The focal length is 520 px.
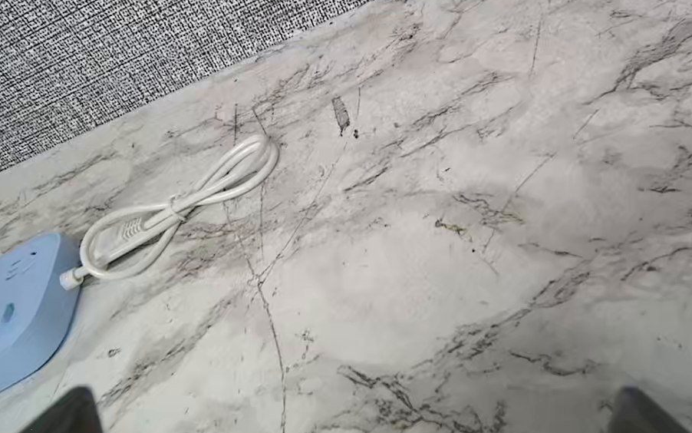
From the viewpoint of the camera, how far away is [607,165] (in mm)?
257

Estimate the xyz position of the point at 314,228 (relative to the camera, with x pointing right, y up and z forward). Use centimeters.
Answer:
(-2.0, -0.5, 32.4)

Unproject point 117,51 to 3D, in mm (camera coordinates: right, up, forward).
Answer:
(-230, 157, 508)

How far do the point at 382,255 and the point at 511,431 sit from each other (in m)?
0.11

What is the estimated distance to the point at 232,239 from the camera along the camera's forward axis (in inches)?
13.82

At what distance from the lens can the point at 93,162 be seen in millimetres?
519

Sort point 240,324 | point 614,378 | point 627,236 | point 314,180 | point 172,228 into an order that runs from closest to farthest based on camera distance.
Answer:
point 614,378
point 627,236
point 240,324
point 314,180
point 172,228

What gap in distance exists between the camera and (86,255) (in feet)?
1.18

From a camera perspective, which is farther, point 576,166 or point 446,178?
point 446,178

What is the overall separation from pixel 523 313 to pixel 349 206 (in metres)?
0.12

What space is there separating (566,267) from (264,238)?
18.4cm

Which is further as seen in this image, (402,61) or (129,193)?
(129,193)

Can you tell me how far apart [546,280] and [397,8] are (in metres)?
0.29

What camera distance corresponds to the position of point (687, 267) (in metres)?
0.21

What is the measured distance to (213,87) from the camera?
507 mm

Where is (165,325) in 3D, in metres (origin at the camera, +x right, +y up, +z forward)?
(-0.110, -0.059, 0.331)

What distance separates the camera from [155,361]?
12.46 inches

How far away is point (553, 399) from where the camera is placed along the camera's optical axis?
0.688 feet

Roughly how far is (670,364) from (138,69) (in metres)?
0.51

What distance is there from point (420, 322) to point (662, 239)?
0.11 m

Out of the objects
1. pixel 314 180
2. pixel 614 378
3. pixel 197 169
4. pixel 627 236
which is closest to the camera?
pixel 614 378

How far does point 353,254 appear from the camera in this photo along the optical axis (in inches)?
11.71
